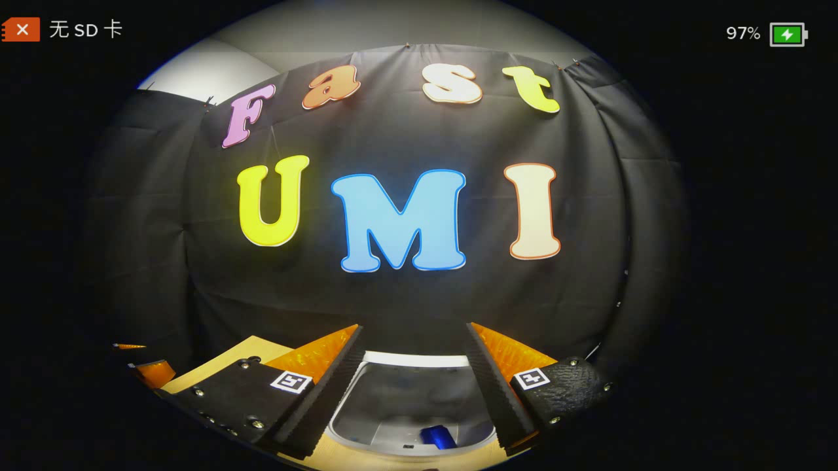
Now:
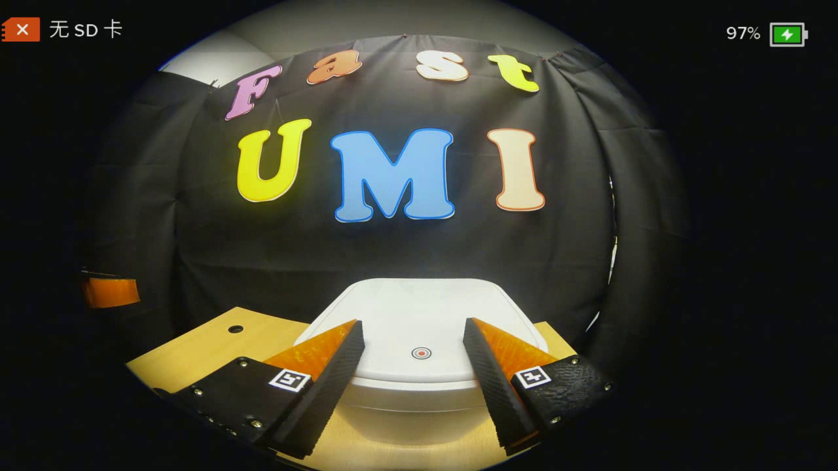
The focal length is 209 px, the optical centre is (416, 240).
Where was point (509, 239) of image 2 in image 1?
[520, 286]
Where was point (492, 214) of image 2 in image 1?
[505, 261]
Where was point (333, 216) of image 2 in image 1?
[339, 266]
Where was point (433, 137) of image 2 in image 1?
[444, 180]
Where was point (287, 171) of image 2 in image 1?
[289, 216]
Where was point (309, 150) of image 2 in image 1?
[309, 192]
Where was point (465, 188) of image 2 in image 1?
[478, 234]
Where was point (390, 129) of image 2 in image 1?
[396, 168]
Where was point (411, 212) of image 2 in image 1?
[419, 263]
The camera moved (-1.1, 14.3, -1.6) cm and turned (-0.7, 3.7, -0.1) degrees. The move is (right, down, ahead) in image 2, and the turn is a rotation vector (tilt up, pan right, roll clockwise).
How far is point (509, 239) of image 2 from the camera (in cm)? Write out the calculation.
Match in image 1: (520, 286)
Lens distortion: too large to triangulate
Depth ≈ 56.3 cm
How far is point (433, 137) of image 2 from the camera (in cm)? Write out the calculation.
Match in image 1: (444, 180)
Lens distortion: too large to triangulate
Depth ≈ 51.4 cm
